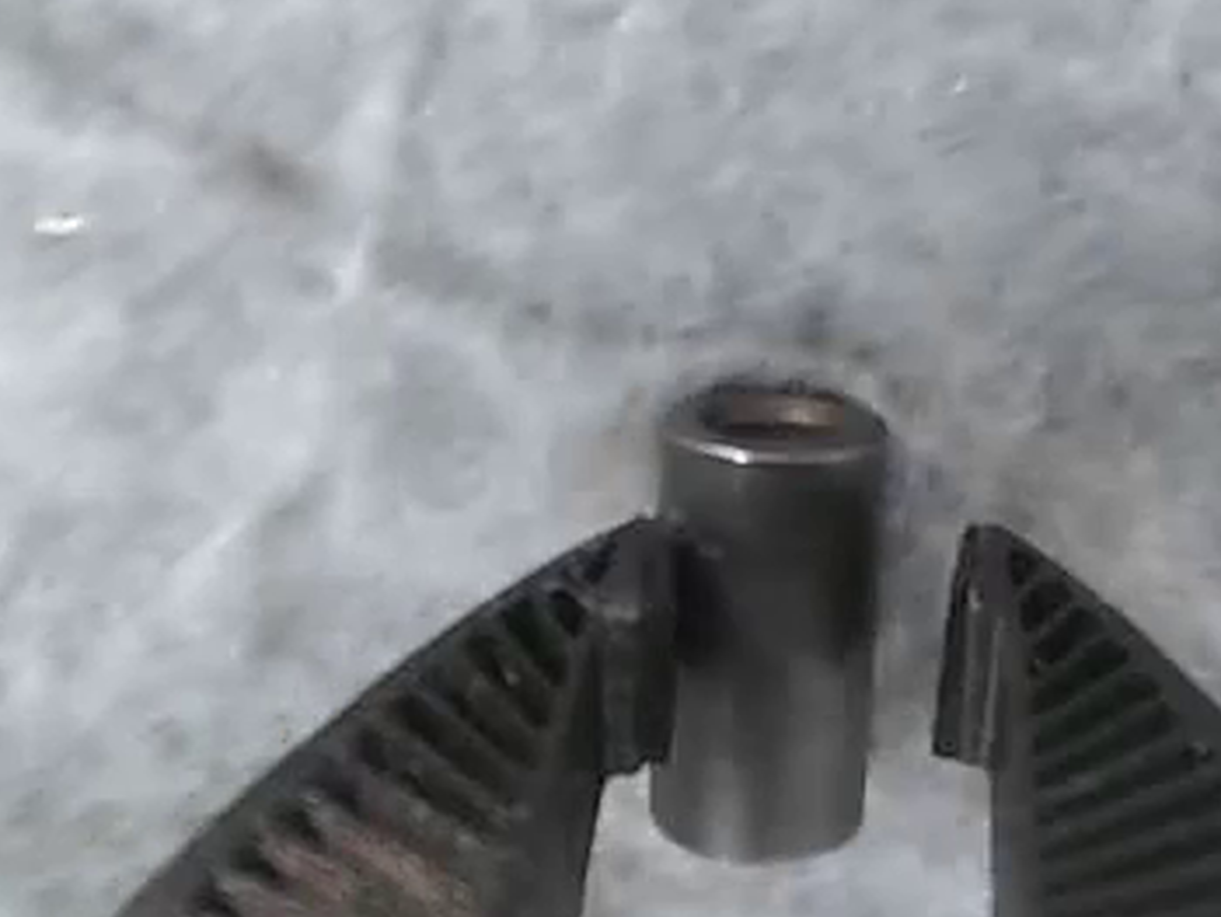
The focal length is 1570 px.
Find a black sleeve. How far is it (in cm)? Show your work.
Location: (772, 643)
Edges: (749, 858), (779, 381)
Span in the image = √((779 − 749)² + (858 − 381)²) = 478 px
True span ≈ 3.7 cm
Depth = focal length × true span / span in the image = 1570 × 3.7 / 478 = 12.2 cm
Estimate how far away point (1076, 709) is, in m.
0.10
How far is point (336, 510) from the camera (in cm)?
13.1
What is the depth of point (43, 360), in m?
0.13
